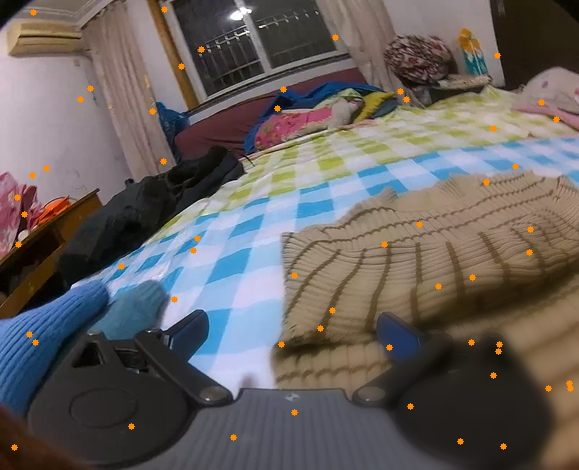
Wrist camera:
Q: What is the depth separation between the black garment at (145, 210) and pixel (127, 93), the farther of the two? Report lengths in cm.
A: Approx. 104.7 cm.
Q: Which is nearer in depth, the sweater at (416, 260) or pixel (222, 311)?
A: The sweater at (416, 260).
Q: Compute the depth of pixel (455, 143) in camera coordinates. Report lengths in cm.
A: Approx. 46.4 cm.
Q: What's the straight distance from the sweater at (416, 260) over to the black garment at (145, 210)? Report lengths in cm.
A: Approx. 64.0 cm.
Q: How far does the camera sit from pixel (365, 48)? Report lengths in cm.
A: Approx. 152.7 cm.
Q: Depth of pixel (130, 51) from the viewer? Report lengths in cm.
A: Approx. 152.5 cm.
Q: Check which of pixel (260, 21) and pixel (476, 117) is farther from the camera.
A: Pixel (260, 21).
